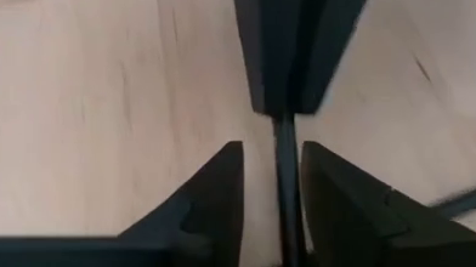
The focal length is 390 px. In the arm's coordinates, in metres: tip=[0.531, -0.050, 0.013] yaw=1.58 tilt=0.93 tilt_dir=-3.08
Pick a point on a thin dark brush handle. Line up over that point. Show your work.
Thin dark brush handle: at (281, 189)
Going straight down, the gripper lands at: (275, 162)
Gap right in the image ≈ 0.001 m
Gap up in the image ≈ -0.005 m
Image right, in the arm's axes = (cos(yaw), sin(yaw)) = (cos(1.58), sin(1.58)) = (-0.009, 1.000)
Image up, in the arm's axes = (-sin(yaw), cos(yaw)) = (-1.000, -0.009)
Move = gap right * image right + gap up * image up = 0.001 * (-0.009, 1.000) + (-0.005) * (-1.000, -0.009) = (0.005, 0.001) m
Target = tip + move = (0.531, -0.050) + (0.005, 0.001) = (0.536, -0.049) m
Length of the move = sqrt(0.005^2 + 0.001^2) = 0.005 m
Lined up before moving (within 0.02 m)? 0.005 < 0.02, so yes
